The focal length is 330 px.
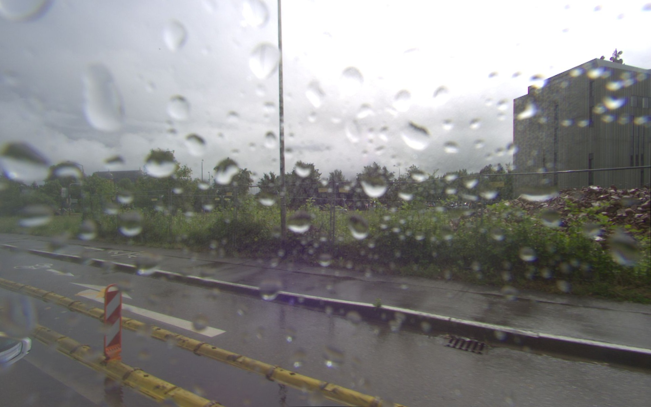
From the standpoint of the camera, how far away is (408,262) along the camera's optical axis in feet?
24.8

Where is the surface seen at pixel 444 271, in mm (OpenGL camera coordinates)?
(2339, -1175, -6589)

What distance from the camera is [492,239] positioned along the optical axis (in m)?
6.65

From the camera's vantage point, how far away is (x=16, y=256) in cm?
1064

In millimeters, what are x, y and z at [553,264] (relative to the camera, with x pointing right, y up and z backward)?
(4103, -941, -5995)

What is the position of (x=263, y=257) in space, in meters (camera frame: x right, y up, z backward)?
(-1.72, -1.26, -9.14)

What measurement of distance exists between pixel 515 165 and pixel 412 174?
22.1 meters

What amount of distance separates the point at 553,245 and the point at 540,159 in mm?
71843

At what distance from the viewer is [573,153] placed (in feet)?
195

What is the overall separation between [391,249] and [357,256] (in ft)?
2.78

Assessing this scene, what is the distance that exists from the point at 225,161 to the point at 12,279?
5841cm

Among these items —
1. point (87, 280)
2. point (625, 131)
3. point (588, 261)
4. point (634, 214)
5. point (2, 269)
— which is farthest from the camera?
point (625, 131)

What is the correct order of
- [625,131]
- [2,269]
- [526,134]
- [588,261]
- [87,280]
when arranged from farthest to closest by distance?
[526,134] → [625,131] → [2,269] → [87,280] → [588,261]

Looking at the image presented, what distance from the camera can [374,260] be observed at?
7.84 meters

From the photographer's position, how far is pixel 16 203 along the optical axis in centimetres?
4173

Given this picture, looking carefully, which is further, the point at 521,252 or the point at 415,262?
the point at 415,262

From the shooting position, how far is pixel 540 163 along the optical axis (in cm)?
6581

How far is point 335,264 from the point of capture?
7.96 m

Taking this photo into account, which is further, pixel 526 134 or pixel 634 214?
pixel 526 134

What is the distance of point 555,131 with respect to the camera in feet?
206

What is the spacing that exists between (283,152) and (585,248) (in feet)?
21.8

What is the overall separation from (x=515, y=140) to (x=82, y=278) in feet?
264

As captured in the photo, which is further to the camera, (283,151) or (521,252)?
(283,151)
